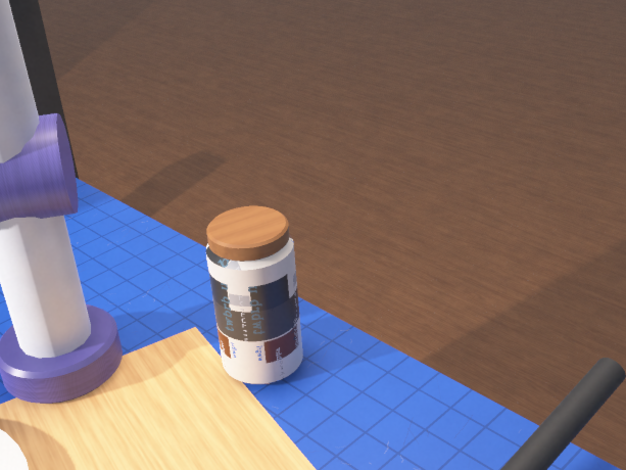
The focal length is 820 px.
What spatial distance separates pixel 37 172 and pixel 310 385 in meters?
0.284

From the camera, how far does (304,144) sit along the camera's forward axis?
2.803 meters

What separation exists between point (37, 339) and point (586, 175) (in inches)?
82.84

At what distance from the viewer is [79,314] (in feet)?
2.309

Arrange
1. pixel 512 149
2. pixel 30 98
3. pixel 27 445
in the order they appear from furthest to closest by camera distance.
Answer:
pixel 512 149 > pixel 27 445 > pixel 30 98

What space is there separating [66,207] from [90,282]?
0.797ft

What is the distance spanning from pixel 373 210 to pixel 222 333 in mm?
1714

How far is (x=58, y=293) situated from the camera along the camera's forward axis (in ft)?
2.224

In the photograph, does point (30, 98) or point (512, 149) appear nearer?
point (30, 98)

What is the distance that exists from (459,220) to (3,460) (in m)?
1.810

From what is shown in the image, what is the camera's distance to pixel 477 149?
2.688m

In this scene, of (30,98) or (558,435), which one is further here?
(30,98)

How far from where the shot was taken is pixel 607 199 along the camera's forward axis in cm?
235.5

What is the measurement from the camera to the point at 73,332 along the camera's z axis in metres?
0.702

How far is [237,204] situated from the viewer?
8.078ft

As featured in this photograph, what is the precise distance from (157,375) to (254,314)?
126mm

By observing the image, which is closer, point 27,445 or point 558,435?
point 558,435

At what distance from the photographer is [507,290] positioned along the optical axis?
200.4 centimetres

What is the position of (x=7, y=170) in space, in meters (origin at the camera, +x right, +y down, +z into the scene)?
(-0.225, -0.048, 0.606)

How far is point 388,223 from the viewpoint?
91.16 inches

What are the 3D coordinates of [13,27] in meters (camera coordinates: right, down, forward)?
(-0.211, -0.147, 0.580)

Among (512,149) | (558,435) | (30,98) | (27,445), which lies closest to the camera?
(558,435)

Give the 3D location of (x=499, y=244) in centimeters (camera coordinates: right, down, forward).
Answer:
(49.5, 2.6, 218.4)
